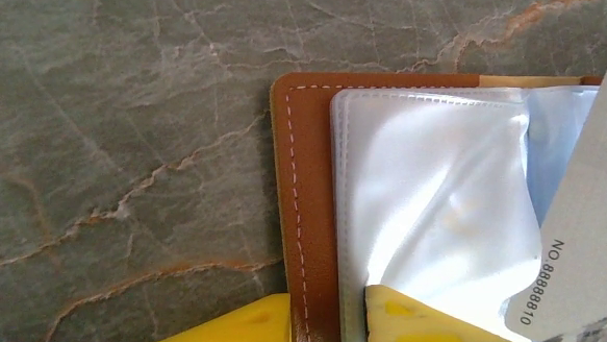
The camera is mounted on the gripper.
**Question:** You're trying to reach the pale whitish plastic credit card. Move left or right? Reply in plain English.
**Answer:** Looks like right.

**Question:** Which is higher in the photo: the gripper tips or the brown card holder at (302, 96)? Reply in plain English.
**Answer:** In the photo, the brown card holder at (302, 96) appears higher than the gripper tips.

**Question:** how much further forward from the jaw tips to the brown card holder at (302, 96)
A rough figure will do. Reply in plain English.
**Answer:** Around 2 cm to go.

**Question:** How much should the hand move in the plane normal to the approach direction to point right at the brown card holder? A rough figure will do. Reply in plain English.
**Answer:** Move the gripper 1 cm left and 4 cm up.

